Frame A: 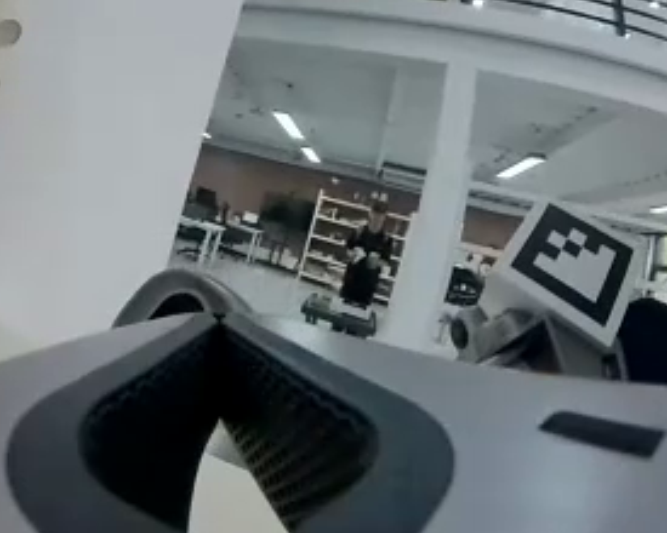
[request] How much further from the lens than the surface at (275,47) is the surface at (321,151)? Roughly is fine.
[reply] About 2.7 meters.
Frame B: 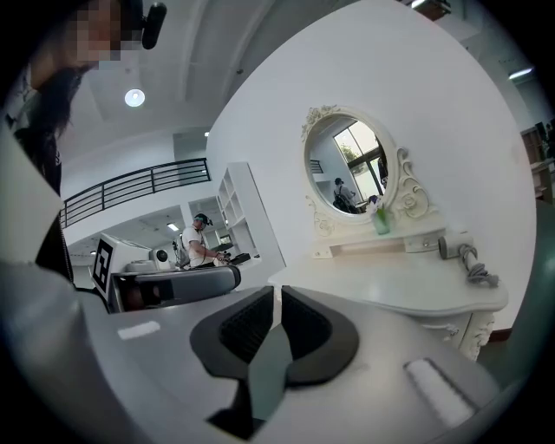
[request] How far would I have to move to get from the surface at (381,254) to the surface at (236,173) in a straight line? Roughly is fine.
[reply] About 1.4 meters.
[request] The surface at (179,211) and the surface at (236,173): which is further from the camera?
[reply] The surface at (179,211).
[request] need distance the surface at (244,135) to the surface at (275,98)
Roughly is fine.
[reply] About 0.6 meters.
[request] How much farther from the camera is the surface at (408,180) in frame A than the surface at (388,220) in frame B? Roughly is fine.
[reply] 5.0 meters.
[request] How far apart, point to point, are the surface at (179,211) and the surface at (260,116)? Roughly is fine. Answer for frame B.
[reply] About 3.2 meters.
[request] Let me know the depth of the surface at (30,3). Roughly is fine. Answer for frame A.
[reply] About 0.2 meters.
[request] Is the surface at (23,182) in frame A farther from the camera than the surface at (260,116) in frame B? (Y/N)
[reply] N.
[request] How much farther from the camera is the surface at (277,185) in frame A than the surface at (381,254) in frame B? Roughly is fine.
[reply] 5.2 meters.
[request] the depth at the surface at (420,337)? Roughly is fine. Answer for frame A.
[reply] About 2.6 meters.
